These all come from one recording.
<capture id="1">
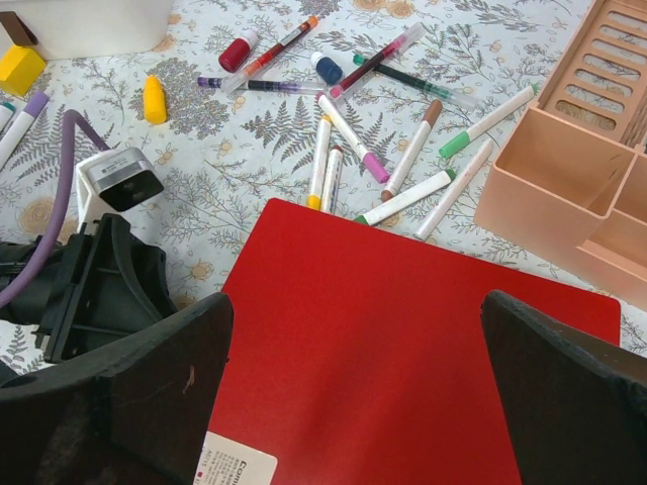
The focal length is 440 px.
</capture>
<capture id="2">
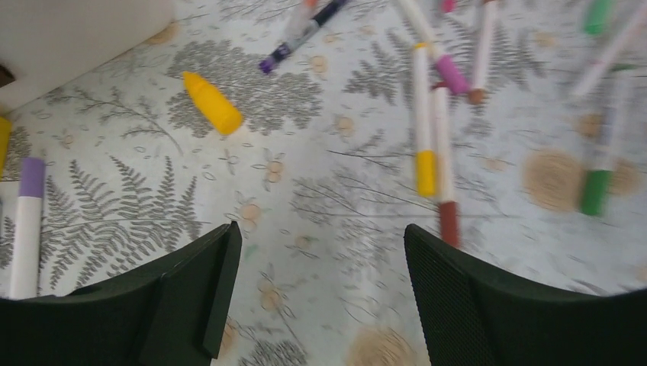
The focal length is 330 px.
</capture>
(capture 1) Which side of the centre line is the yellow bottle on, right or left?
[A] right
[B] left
B
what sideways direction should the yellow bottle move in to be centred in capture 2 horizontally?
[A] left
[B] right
B
